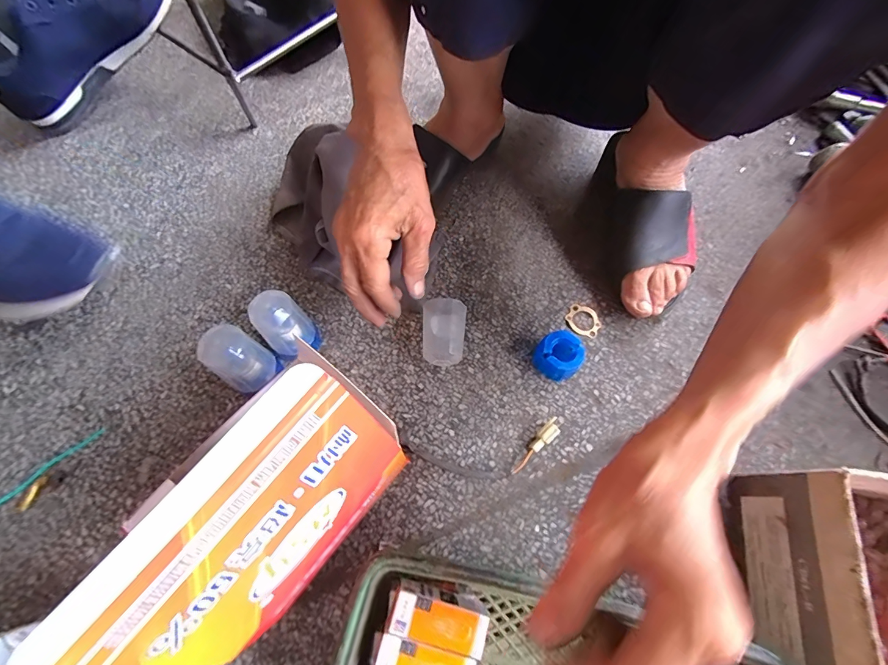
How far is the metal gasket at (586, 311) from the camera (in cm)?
41.2
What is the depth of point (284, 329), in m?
0.340
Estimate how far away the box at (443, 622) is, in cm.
26.6
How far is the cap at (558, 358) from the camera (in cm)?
38.1
